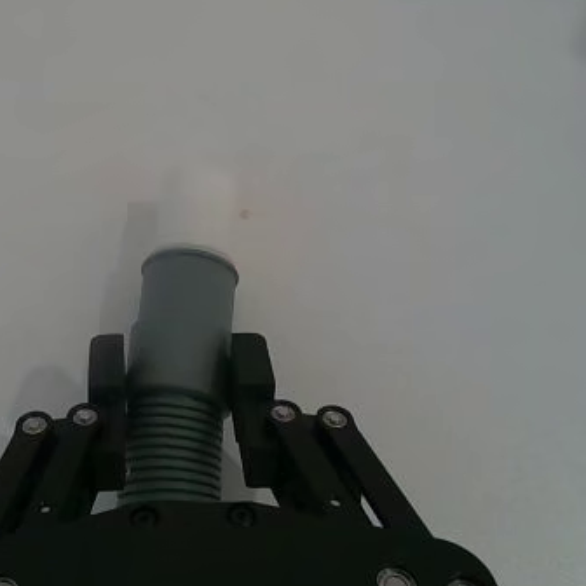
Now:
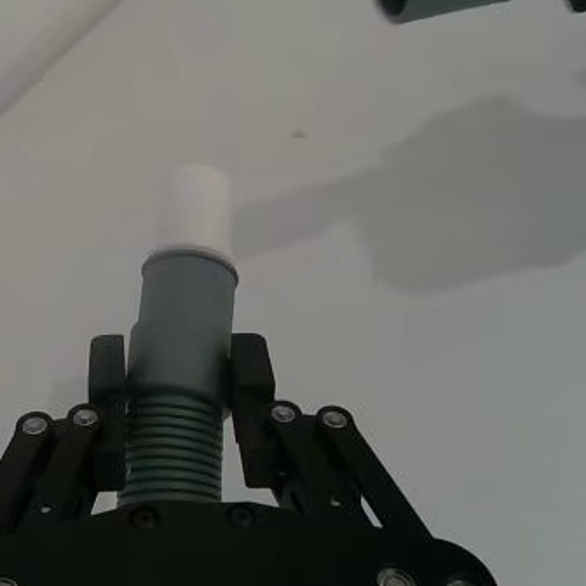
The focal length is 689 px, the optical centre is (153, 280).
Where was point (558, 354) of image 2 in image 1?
out of view
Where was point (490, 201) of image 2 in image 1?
out of view
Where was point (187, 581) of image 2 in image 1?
on the gripper
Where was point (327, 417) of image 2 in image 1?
on the gripper
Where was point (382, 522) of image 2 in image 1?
on the gripper
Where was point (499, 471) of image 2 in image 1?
out of view
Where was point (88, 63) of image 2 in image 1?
out of view
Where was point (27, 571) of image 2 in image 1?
on the gripper
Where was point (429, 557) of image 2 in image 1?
on the gripper
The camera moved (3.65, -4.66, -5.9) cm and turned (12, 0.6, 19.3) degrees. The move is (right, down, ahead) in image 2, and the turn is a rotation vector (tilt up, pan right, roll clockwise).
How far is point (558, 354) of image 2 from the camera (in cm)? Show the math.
In image 1: out of view, so can't triangulate
Estimated depth ≈ 25.8 cm
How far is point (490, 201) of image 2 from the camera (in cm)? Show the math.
In image 1: out of view, so can't triangulate
Estimated depth ≈ 30.8 cm
